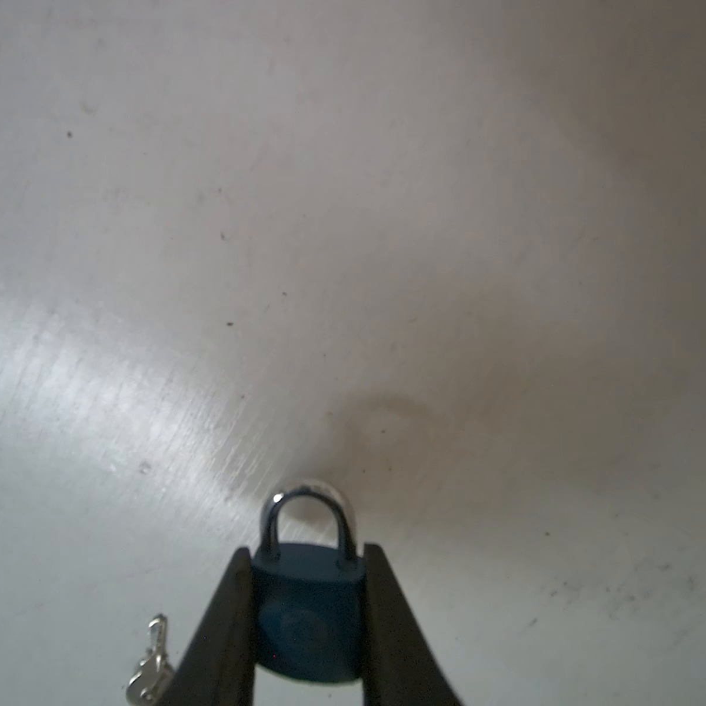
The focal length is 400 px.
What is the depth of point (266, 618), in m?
0.08
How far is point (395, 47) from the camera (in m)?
0.09
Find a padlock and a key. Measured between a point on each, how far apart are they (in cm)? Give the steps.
Padlock: at (309, 579), depth ≈ 8.0 cm
Key: at (152, 678), depth ≈ 12.7 cm
Gap in the image plane ≈ 7.6 cm
Depth gap = 12.7 - 8.0 = 4.7 cm
Total distance = sqrt(gap in the image plane^2 + depth gap^2) = sqrt(7.6^2 + 4.7^2) = 8.9 cm
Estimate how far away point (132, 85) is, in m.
0.09
